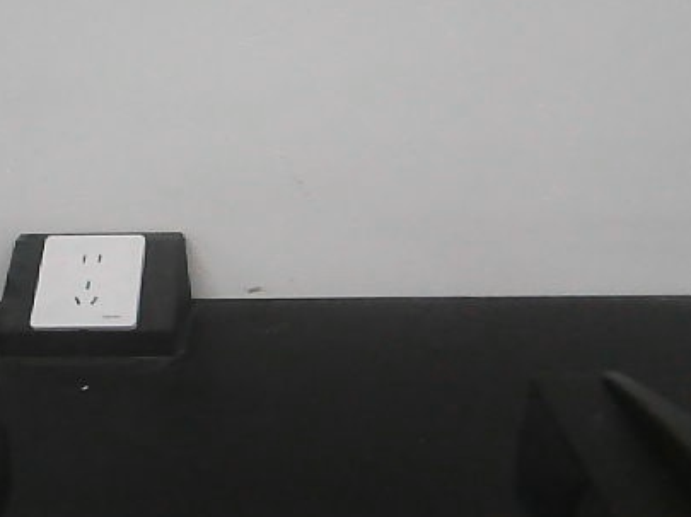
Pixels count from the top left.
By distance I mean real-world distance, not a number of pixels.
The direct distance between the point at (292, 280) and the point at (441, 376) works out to 6.6 inches.
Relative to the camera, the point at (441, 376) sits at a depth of 25.8 inches.
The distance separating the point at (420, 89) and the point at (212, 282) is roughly 9.8 inches.
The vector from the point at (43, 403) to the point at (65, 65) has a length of 10.4 inches.
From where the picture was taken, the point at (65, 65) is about 25.7 inches away.
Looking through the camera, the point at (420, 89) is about 26.6 inches away.
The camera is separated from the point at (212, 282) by 29.5 inches.
